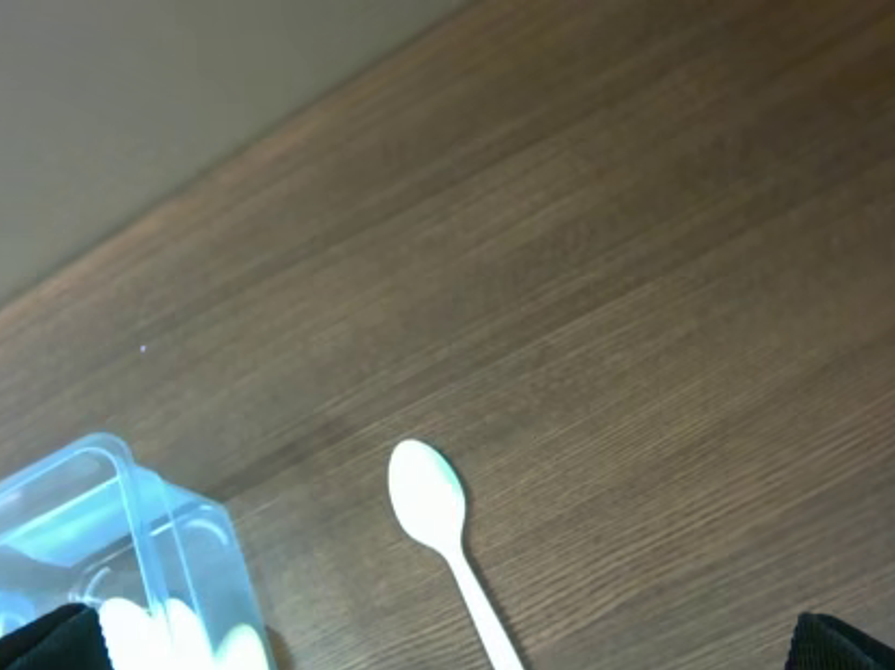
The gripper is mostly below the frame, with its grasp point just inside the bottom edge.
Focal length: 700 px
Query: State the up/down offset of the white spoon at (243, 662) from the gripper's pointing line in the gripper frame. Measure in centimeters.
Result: About 20.7 centimeters down.
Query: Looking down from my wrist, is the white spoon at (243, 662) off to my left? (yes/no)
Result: yes
